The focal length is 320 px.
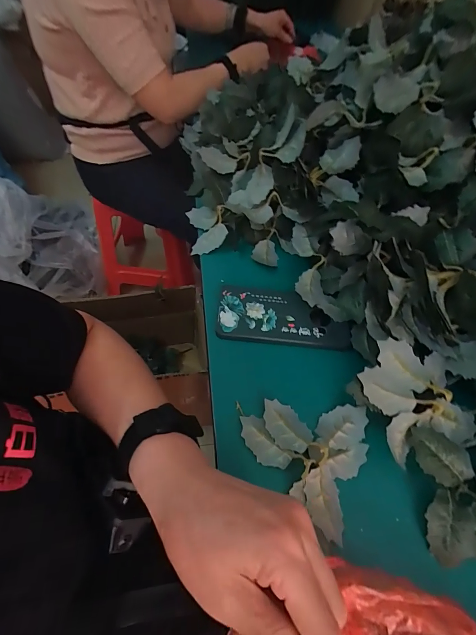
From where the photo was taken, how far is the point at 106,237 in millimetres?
1142

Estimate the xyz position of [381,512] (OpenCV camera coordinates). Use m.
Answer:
(0.133, 0.180, 0.292)

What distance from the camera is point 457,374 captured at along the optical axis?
34.4cm

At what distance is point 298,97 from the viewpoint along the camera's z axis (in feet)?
1.476

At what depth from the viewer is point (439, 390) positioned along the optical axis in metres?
0.299

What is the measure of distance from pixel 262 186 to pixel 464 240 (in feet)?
0.848

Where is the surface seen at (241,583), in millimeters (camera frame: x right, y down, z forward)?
(2, 133, 158)

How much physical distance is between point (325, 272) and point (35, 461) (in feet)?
1.202

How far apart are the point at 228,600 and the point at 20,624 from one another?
111mm

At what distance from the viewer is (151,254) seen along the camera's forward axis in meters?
1.637

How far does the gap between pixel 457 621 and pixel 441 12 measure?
59.1cm

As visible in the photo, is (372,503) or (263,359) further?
(263,359)

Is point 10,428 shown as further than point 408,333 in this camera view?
No

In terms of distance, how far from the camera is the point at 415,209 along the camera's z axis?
37.0cm

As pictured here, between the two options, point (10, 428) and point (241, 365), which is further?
point (241, 365)

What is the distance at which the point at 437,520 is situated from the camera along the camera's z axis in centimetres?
27.9

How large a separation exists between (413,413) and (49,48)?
3.124ft

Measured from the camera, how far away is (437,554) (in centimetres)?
26.9

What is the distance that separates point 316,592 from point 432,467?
0.189 meters

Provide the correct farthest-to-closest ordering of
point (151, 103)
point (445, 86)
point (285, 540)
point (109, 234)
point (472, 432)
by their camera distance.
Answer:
point (109, 234), point (151, 103), point (445, 86), point (472, 432), point (285, 540)

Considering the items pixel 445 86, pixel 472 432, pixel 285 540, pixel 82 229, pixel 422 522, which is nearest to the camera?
pixel 285 540

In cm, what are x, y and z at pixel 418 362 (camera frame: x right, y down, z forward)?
(18.2, 4.5, 31.8)

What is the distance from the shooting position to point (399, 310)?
1.119 ft
